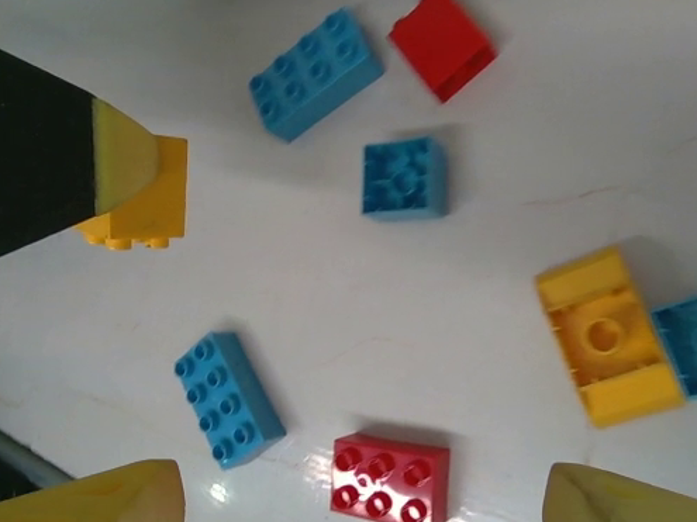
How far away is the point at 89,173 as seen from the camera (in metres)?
0.167

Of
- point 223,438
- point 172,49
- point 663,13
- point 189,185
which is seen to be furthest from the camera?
point 172,49

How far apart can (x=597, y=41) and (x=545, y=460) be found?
0.171 metres

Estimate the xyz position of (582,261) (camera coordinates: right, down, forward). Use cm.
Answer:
(9.2, 0.0, 21.6)

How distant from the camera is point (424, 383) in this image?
24.4 centimetres

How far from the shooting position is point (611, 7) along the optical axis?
22.6 centimetres

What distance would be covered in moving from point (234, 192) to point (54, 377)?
190 mm

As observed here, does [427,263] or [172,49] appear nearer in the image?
[427,263]

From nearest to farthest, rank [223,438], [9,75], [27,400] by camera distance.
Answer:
[9,75] < [223,438] < [27,400]

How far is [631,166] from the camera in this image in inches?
8.42

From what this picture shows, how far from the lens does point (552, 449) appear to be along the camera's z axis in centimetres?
21.4

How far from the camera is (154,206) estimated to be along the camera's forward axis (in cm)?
20.5

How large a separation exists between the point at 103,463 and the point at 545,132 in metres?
0.315

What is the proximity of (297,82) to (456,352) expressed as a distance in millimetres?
149

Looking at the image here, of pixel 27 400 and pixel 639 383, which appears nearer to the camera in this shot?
pixel 639 383

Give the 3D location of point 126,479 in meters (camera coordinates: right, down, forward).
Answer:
(-0.033, 0.033, 0.081)

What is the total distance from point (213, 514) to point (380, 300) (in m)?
0.151

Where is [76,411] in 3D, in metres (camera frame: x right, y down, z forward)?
(-0.178, 0.099, 0.357)

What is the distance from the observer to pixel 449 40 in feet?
0.796

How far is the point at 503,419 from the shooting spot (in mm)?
225

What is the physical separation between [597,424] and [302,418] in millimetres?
139

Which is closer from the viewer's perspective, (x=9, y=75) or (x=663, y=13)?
(x=9, y=75)

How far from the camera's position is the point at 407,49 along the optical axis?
9.92 inches
